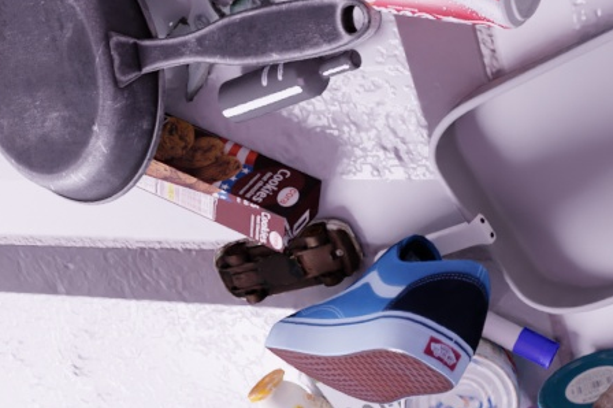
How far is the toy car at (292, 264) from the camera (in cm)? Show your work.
Opposite edges: (220, 280), (359, 243)
Actual size across the view ≈ 10.6 cm
Size in the image = √((359 − 220)² + (280 − 243)²) = 144 px
Focal length ≈ 1260 px
Depth = focal length × actual size / size in the image = 1260 × 10.6 / 144 = 92.8 cm
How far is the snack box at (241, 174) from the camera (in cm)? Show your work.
Opposite edges: (156, 148), (314, 219)
Actual size across the view ≈ 12.4 cm
Size in the image = √((314 − 156)² + (219 − 148)²) = 173 px
Depth = focal length × actual size / size in the image = 1260 × 12.4 / 173 = 90.3 cm
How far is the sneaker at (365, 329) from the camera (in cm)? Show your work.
Opposite edges: (269, 331), (483, 331)
Actual size across the view ≈ 14.6 cm
Size in the image = 483 − 269 = 214 px
Depth = focal length × actual size / size in the image = 1260 × 14.6 / 214 = 86.0 cm
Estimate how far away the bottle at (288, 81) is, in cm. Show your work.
Opposite edges: (218, 104), (361, 63)
Actual size across the view ≈ 9.8 cm
Size in the image = √((361 − 218)² + (104 − 63)²) = 149 px
Depth = focal length × actual size / size in the image = 1260 × 9.8 / 149 = 82.9 cm
